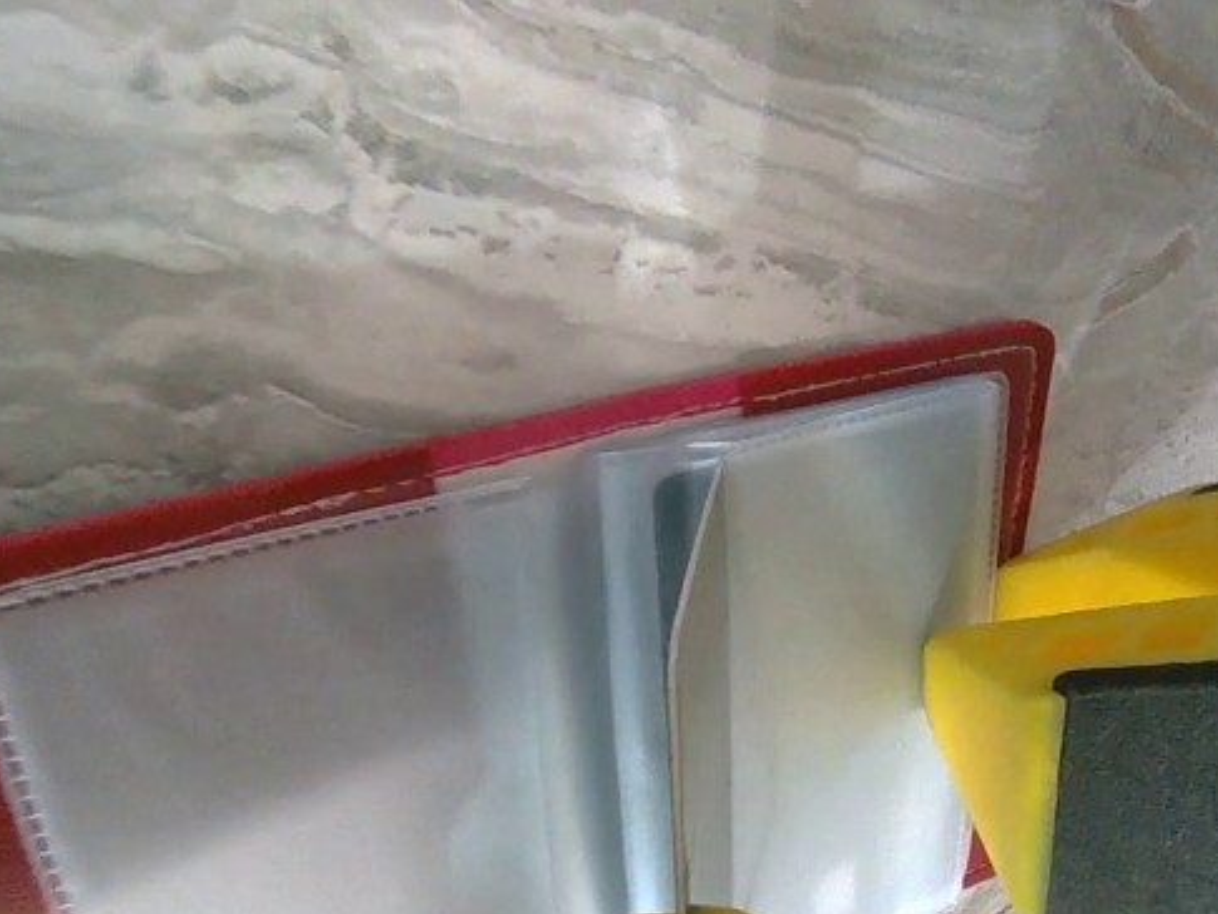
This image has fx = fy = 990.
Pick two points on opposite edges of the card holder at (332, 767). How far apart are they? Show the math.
Physical size: about 13.1 cm
Edges: (54, 906), (988, 595)
Size in pixels = sqrt((988 - 54)^2 + (906 - 595)^2) = 984 px
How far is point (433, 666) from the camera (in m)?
0.11
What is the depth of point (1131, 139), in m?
0.15
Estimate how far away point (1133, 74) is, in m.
0.15
